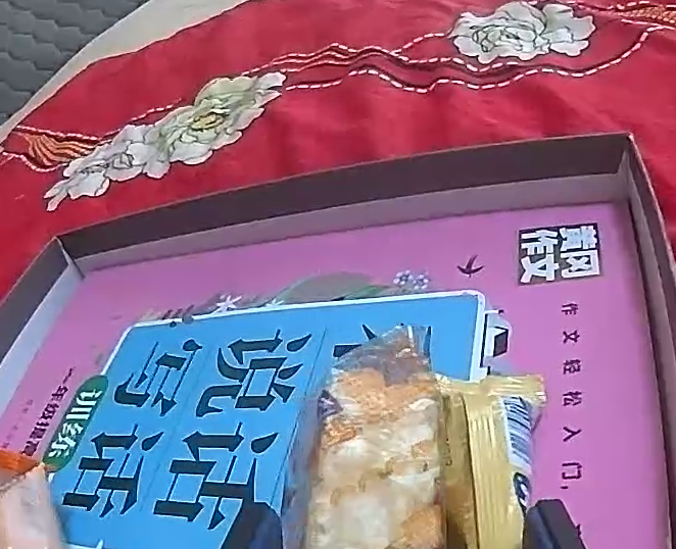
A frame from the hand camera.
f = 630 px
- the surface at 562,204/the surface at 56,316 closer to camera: the surface at 562,204
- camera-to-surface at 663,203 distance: 22.2 cm
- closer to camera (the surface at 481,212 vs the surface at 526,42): the surface at 481,212
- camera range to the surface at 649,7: 34.4 cm
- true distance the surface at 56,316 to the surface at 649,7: 40.1 cm
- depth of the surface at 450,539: 11.1 cm
